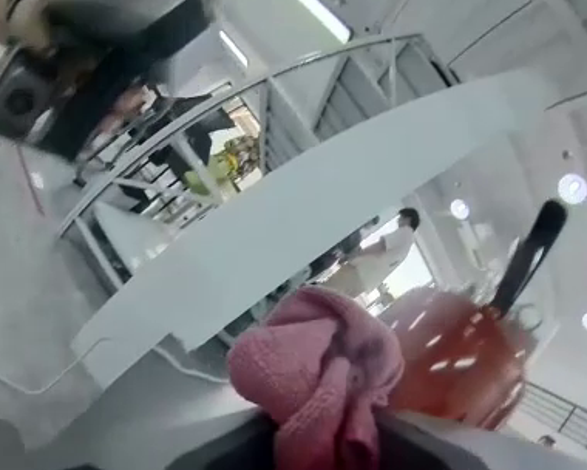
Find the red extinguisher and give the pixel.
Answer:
(464, 350)

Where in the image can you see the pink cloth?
(325, 410)

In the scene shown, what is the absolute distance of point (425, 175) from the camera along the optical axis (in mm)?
700

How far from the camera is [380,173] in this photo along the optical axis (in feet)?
2.24

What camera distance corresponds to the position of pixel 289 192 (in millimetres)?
649

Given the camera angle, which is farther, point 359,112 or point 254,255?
point 359,112

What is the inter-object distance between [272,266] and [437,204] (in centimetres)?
682.5

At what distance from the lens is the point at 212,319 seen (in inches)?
23.06

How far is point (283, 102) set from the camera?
100.6cm

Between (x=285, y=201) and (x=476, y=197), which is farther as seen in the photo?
(x=476, y=197)

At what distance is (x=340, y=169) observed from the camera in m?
0.67

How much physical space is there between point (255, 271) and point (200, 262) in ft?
0.48

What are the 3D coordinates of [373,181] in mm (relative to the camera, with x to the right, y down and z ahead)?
(230, -166, 678)

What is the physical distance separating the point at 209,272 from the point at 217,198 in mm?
435

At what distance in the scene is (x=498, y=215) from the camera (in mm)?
4438

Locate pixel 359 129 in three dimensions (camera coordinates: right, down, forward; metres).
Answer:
(0.187, -0.328, 0.690)

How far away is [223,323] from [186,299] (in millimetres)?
116

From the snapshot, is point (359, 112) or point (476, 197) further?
point (476, 197)

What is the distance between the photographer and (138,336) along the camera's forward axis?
1.816ft
